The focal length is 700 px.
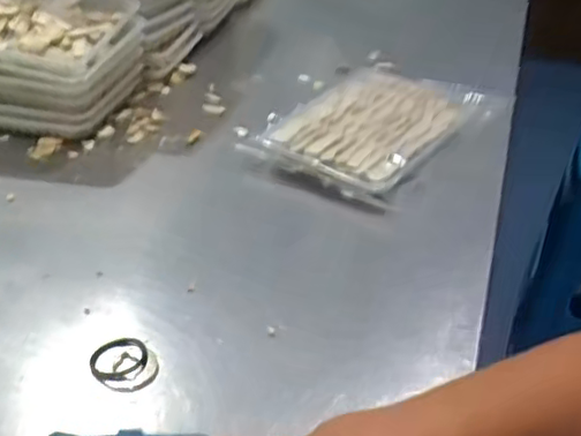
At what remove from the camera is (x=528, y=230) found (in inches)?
58.21

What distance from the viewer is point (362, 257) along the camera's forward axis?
2.021ft

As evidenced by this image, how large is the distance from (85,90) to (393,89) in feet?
1.16

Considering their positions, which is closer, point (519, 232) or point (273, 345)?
point (273, 345)

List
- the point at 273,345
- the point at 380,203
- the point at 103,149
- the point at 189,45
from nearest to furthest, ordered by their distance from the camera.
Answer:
the point at 273,345, the point at 380,203, the point at 103,149, the point at 189,45

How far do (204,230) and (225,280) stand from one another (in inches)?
3.14

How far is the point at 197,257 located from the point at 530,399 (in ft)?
1.17

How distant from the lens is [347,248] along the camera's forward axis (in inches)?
24.42

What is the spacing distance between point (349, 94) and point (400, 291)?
0.30 metres

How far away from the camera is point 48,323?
0.56 meters

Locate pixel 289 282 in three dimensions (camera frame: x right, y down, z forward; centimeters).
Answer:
(0.0, 5.3, 58.0)

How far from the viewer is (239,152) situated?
0.74 metres

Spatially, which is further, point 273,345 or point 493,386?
point 273,345

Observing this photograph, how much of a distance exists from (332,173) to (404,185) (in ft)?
0.23

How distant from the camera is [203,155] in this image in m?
0.75

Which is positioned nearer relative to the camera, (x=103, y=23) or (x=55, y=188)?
(x=55, y=188)

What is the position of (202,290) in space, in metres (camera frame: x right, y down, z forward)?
(-0.074, 0.060, 0.589)

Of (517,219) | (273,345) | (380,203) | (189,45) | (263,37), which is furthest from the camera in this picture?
(517,219)

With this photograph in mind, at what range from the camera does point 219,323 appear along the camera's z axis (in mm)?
551

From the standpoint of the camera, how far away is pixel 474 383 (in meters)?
0.36

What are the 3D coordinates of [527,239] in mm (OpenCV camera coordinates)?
(507, 46, 1484)

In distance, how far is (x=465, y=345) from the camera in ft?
1.79

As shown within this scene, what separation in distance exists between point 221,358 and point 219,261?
0.12 meters
